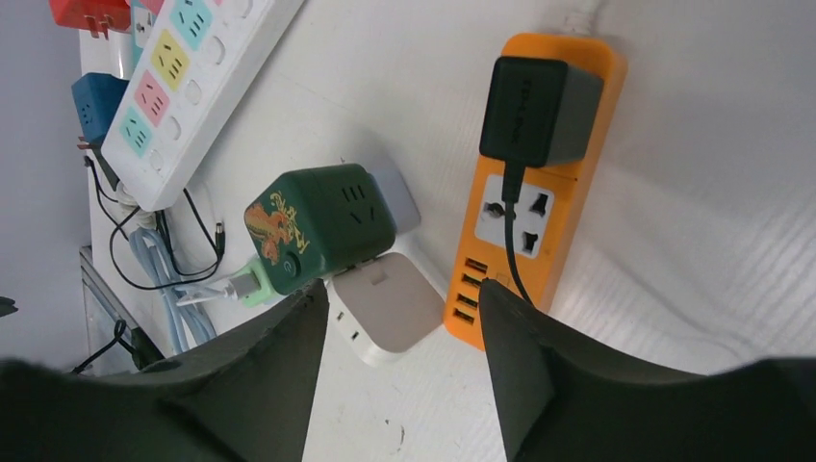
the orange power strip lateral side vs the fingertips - right
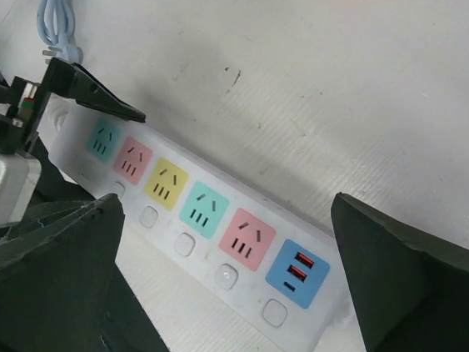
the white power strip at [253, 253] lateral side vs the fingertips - right
